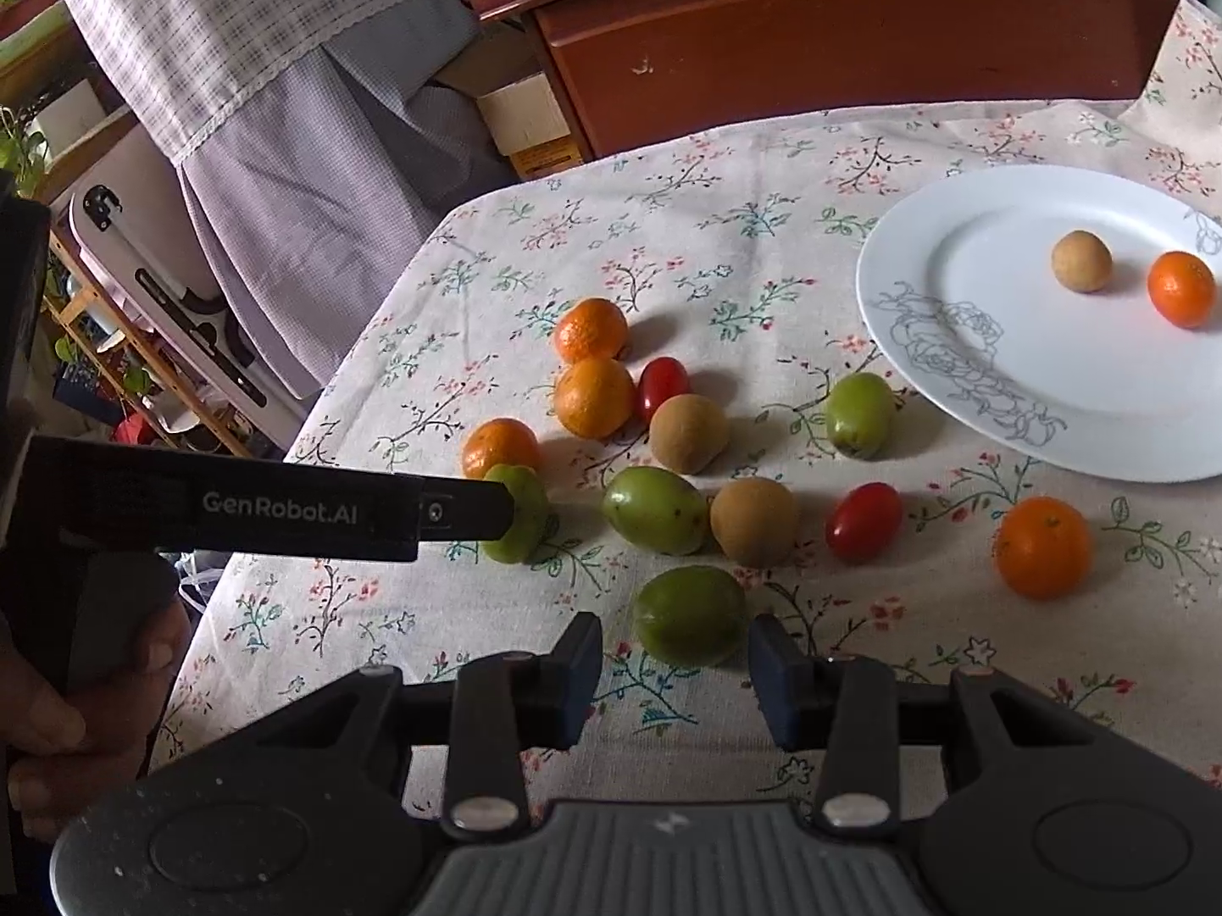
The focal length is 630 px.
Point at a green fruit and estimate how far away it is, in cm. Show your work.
Pixel: (691, 616)
Endpoints: (691, 565), (691, 667)
Span in the image = 667 - 565 = 102 px
Actual span ≈ 3.0 cm
Depth = focal length * actual span / span in the image = 630 * 3.0 / 102 = 18.5 cm
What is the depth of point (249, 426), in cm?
81.3
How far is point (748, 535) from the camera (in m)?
0.188
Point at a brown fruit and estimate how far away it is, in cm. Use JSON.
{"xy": [1081, 260], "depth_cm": 20.9}
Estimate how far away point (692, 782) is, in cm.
16.3
